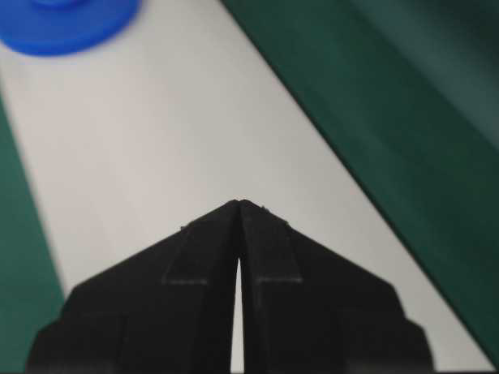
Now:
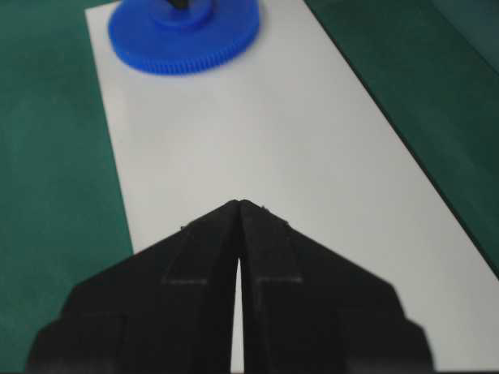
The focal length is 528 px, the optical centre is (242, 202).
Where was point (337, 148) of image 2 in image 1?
[252, 153]
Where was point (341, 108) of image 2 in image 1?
[254, 112]
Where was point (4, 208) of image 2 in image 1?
out of view
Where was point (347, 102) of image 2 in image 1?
[259, 105]
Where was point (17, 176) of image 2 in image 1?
out of view
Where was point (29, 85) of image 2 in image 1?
out of view
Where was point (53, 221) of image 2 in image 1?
out of view
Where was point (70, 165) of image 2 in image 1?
out of view
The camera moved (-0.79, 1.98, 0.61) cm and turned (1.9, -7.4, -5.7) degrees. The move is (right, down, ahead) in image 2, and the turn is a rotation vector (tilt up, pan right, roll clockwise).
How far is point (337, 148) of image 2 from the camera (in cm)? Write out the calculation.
Same point in image 1: (252, 153)
Lens distortion: small
With the camera's turn undone = (252, 153) rotated by (-1.9, 7.4, 5.7) degrees = (325, 175)
Disparity in y = 175 - 148 = 27 px
Pixels from centre = 175 - 202 = -27 px
Depth = (focal length · move down - pixels from centre · move ahead) / disparity = (528 · 1.98 - (-27) · 0.61) / 27 = (1045.44 - (-16.47)) / 27 = 1061.91 / 27 = 39.3 cm
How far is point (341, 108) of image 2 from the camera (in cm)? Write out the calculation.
Same point in image 1: (254, 112)
Lens distortion: small
With the camera's turn undone = (254, 112) rotated by (-1.9, 7.4, 5.7) degrees = (331, 134)
Disparity in y = 134 - 108 = 26 px
Pixels from centre = 134 - 202 = -68 px
Depth = (focal length · move down - pixels from centre · move ahead) / disparity = (528 · 1.98 - (-68) · 0.61) / 26 = (1045.44 - (-41.48)) / 26 = 1086.92 / 26 = 41.8 cm
